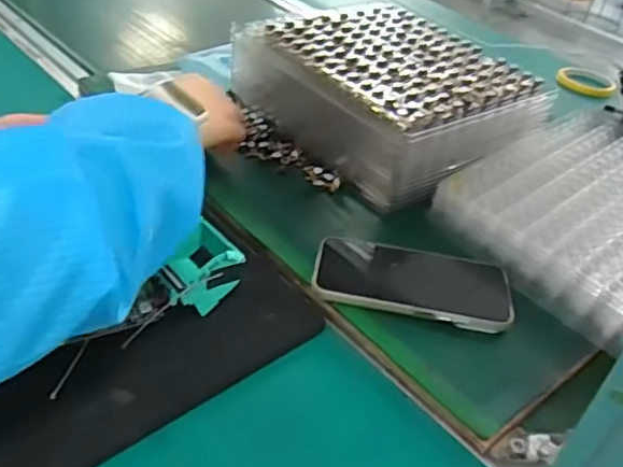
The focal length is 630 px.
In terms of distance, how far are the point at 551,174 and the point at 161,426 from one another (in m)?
0.432

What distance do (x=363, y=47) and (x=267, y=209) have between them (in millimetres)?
223

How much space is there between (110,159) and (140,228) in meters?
0.044

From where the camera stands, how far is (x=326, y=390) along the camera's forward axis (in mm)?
441

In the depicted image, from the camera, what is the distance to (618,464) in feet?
1.142

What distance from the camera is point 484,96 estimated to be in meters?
0.616

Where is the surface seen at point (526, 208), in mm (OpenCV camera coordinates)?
(199, -23, 574)

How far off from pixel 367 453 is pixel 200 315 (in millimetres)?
161

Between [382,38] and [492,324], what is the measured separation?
0.381 metres

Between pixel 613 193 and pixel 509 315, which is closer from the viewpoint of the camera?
pixel 509 315

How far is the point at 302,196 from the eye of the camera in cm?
62.1

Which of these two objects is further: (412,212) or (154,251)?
(412,212)

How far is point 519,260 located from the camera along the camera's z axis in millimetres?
539

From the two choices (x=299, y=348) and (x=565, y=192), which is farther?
(x=565, y=192)

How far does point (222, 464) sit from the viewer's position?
39.3 centimetres

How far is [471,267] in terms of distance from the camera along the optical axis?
557mm

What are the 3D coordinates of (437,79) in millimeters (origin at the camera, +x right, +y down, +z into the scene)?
(128, -157, 637)

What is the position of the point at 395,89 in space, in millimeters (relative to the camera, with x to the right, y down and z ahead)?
(82, -140, 613)

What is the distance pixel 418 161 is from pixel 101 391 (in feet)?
1.123

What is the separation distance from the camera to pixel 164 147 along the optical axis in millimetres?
399

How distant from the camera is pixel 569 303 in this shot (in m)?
0.516

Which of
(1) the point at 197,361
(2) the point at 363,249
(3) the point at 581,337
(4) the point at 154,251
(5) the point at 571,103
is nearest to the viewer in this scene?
(4) the point at 154,251

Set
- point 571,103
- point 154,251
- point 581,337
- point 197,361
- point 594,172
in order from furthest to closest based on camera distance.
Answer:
point 571,103, point 594,172, point 581,337, point 197,361, point 154,251
